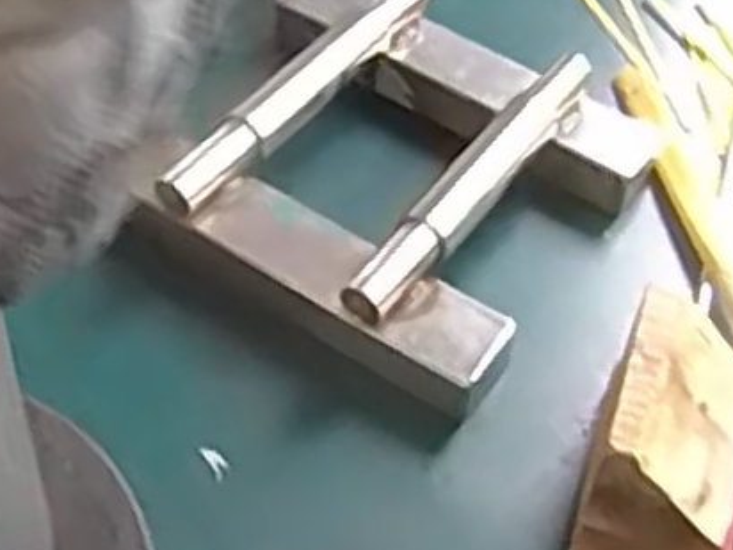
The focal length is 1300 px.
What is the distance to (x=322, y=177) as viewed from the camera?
1.923 feet

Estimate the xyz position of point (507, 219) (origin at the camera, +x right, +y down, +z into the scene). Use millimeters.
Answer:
(64, -25, 580)

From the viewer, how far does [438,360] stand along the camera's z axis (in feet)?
1.626

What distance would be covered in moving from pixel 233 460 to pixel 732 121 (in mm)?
303

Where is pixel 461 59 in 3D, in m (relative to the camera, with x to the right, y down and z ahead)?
(0.045, -0.102, 0.608)

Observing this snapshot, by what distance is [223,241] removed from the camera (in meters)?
0.523

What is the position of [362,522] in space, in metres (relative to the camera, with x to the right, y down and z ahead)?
(-0.001, 0.089, 0.480)

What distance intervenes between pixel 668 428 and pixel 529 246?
14.7 centimetres

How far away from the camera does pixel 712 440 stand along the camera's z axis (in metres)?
0.457

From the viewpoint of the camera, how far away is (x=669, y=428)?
446 mm

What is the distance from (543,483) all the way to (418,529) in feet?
0.167

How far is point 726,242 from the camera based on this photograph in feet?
1.893

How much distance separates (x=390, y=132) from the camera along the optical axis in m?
0.609

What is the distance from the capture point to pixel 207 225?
0.526 metres

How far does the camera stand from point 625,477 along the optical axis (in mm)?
433
